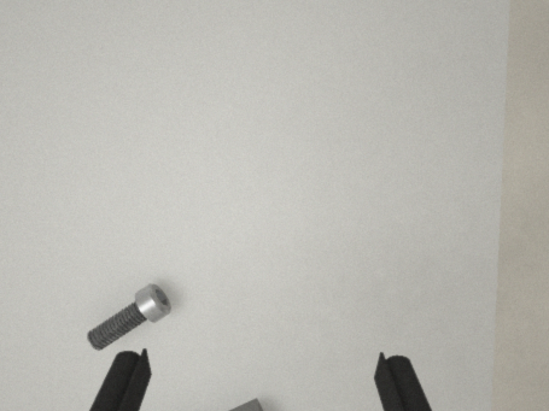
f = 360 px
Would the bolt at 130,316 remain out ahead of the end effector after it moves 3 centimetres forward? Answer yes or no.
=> yes
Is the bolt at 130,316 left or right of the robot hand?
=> left
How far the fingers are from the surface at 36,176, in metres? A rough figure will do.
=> 0.15 metres
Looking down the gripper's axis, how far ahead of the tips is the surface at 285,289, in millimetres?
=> 87 millimetres
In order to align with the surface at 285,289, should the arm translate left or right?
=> right
